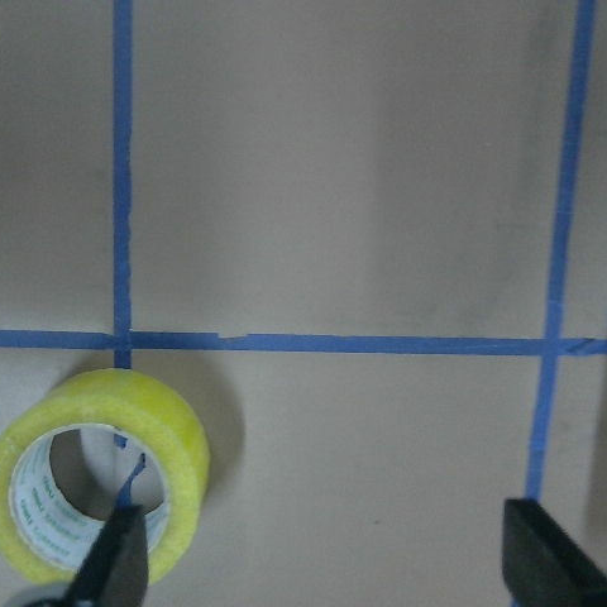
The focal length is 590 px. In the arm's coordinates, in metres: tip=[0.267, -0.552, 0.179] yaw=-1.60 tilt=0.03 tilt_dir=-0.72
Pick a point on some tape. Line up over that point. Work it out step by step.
Tape: pixel (42, 534)
Spot straight below the gripper: (295, 380)
Error right in the image ≈ -0.138 m
Error up in the image ≈ -0.074 m
Image right, in the arm's axes = (cos(yaw), sin(yaw)) = (cos(-1.60), sin(-1.60)) = (-0.029, -1.000)
Image up, in the arm's axes = (-sin(yaw), cos(yaw)) = (1.000, -0.029)
Move = error right × image right + error up × image up = -0.138 × (-0.029, -1.000) + (-0.074) × (1.000, -0.029) = (-0.070, 0.140) m
New position = tip + move = (0.267, -0.552) + (-0.070, 0.140) = (0.197, -0.412) m
Distance to move = √((-0.070)² + 0.140²) = 0.157 m
Already lined up (within 0.02 m)? 0.157 ≥ 0.02, so no
